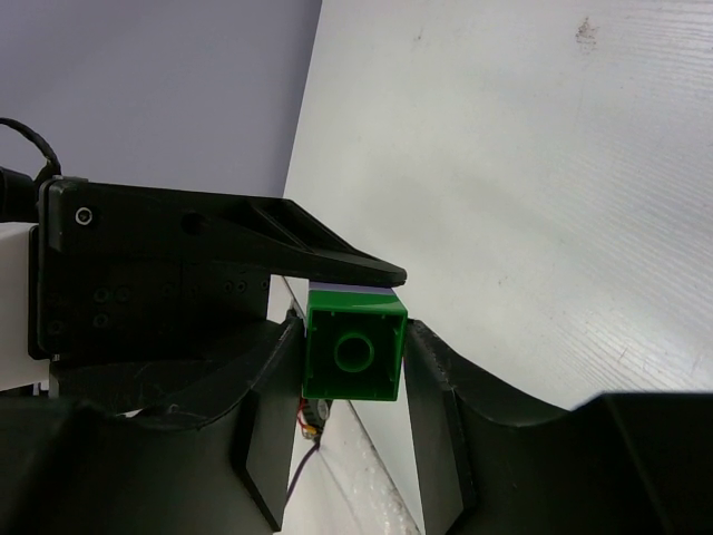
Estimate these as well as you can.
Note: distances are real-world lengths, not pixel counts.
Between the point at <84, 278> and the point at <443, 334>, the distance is 12.1 in.
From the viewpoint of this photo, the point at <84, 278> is 6.0 in away.
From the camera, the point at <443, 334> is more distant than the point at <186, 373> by 9.2 in.
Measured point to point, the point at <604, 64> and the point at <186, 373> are 11.5 in apart.
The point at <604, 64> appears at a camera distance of 10.6 in.
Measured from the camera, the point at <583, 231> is 11.0 in away.
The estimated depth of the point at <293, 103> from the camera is 29.4 in.
